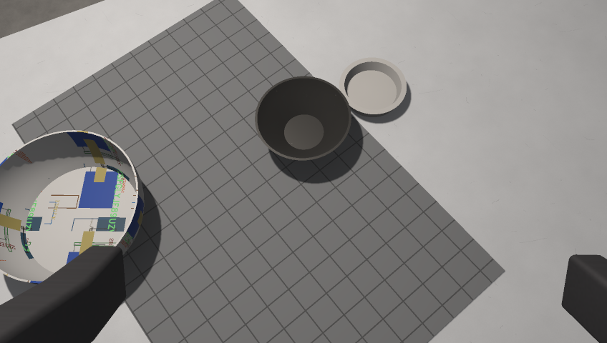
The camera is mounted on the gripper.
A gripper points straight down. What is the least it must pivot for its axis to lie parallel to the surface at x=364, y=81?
about 90 degrees
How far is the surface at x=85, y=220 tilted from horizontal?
about 0 degrees
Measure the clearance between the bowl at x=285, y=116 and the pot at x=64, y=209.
about 106mm
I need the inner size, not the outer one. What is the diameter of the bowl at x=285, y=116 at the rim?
about 82mm
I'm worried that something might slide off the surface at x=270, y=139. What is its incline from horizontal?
about 53 degrees
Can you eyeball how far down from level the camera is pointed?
about 67 degrees
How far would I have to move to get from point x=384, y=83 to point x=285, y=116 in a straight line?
about 104mm
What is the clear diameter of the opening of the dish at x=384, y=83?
about 55mm
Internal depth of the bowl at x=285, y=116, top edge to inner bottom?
about 29mm
